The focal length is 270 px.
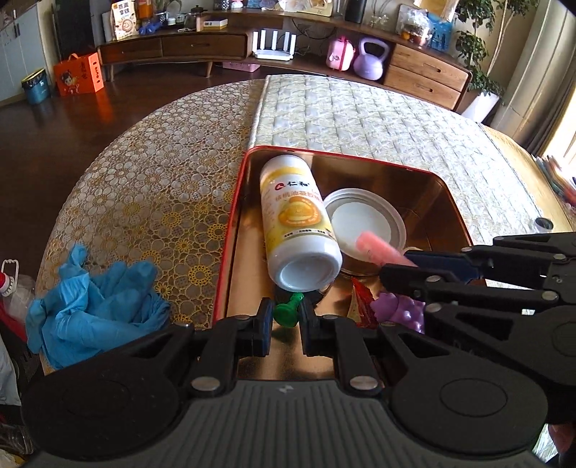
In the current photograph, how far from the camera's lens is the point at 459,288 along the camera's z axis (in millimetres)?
100

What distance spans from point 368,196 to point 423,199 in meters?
0.06

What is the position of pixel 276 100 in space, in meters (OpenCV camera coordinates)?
(-0.013, -0.212, 0.371)

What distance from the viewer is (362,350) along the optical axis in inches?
2.96

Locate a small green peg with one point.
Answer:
(288,311)

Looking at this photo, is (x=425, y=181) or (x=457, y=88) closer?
(x=425, y=181)

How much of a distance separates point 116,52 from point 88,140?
0.83 m

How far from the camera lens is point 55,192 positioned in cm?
86.5

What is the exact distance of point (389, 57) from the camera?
3.962ft

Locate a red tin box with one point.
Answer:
[240,201]

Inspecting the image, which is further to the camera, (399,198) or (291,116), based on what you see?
(291,116)

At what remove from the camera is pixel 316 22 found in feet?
3.74

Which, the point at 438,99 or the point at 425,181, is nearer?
the point at 425,181

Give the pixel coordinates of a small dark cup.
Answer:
[543,224]

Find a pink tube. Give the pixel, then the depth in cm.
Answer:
[378,248], 17.3 cm

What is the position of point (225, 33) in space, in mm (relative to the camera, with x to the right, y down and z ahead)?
(-343, -1198, 1201)

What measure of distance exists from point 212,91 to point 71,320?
1.342ft

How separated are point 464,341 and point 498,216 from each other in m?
0.34

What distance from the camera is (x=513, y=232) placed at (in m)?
0.28

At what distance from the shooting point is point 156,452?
3.6cm

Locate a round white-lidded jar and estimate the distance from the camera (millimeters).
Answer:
(364,219), 219 millimeters

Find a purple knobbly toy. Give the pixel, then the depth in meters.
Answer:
(400,313), 0.150 meters

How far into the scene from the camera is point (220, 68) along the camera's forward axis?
1.56 m
